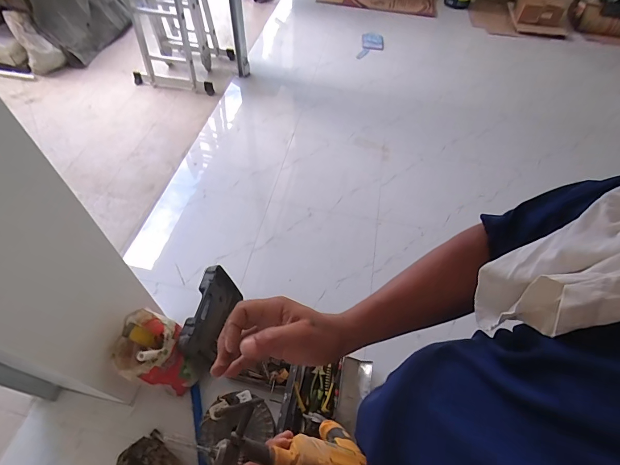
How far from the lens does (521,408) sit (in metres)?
0.248

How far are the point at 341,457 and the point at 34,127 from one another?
106.14 inches

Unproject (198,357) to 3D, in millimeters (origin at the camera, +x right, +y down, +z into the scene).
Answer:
(-386, 431, 1184)

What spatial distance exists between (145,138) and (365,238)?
4.992ft

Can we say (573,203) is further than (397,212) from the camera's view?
No

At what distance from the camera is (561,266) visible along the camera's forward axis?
256mm

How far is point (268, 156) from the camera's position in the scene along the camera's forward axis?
2.245 meters

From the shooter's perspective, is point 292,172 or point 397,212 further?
point 292,172

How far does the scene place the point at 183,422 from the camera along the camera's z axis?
136.9cm

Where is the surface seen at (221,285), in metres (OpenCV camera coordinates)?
(-0.366, 0.220, 1.414)

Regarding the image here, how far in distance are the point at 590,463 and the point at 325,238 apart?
5.013ft

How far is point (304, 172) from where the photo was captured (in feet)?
7.364

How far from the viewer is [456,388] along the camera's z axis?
32.0 cm

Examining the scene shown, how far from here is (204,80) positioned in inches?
98.49

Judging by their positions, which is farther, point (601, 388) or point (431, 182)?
point (431, 182)

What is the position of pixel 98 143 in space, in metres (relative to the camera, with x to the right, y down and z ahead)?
(-1.270, -0.536, 2.054)

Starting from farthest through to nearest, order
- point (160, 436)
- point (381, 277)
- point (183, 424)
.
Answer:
point (381, 277), point (183, 424), point (160, 436)

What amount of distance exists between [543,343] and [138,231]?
1836 millimetres

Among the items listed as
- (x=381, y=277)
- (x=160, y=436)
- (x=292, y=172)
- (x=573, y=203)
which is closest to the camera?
(x=573, y=203)

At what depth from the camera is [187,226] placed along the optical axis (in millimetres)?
1722

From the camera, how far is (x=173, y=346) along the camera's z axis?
3.579ft

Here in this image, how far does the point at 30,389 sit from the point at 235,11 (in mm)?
2348

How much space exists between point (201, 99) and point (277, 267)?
5.124 ft
